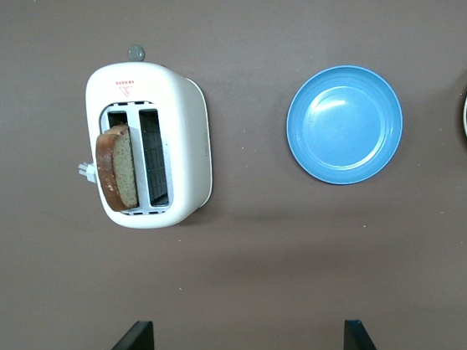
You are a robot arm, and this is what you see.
1. Tell me whether the bread slice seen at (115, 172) needs to go down or up in the image to reach the toaster.
Up
2. Identify the direction, left or right, in which the bread slice must move to be horizontally centred in the picture.
Right
